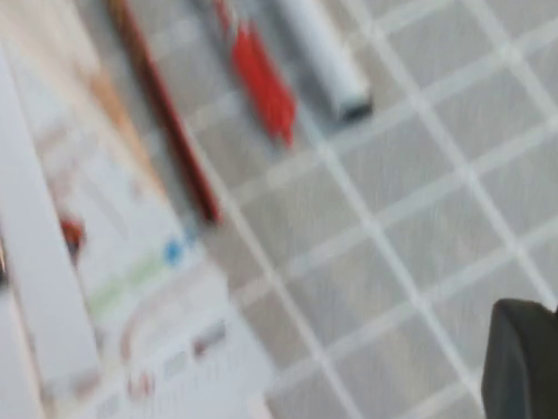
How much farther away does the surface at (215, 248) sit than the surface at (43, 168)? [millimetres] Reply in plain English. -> 38 mm, approximately.
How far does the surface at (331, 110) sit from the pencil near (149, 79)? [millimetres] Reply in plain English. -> 79 mm
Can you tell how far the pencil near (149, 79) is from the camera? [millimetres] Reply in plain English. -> The pencil near (149, 79) sits about 288 mm away.
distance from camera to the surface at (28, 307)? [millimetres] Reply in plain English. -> About 233 mm.
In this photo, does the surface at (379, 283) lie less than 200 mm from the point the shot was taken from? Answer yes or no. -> no
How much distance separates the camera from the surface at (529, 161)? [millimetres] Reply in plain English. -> It's roughly 291 mm from the lens.
